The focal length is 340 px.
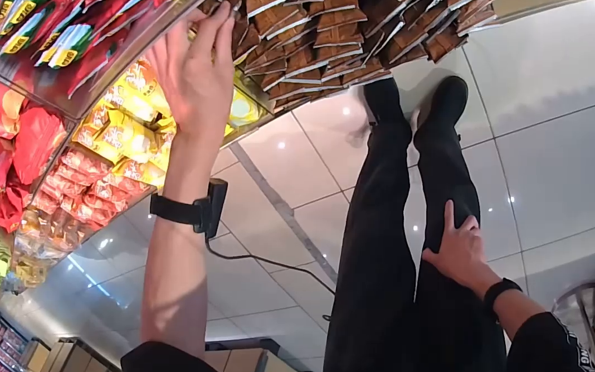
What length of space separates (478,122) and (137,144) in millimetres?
1008

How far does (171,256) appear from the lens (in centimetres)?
32.5

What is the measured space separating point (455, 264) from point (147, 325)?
474 mm

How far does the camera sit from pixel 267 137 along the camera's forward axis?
1.287 m

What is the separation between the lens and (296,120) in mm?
1232

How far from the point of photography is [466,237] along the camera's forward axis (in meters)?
0.547

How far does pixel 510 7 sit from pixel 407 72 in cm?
67.8

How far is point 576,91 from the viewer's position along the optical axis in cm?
82.0

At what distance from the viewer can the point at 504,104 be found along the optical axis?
947mm

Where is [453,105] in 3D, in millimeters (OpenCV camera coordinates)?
(478, -259, 963)

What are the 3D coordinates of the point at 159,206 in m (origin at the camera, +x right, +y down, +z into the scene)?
(-0.148, 0.020, 0.343)

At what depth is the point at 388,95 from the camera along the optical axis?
1060 mm

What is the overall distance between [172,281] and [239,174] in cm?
114.5

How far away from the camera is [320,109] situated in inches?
126.24

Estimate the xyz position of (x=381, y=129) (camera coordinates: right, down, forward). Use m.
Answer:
(0.250, -0.173, 1.001)

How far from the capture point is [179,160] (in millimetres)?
340
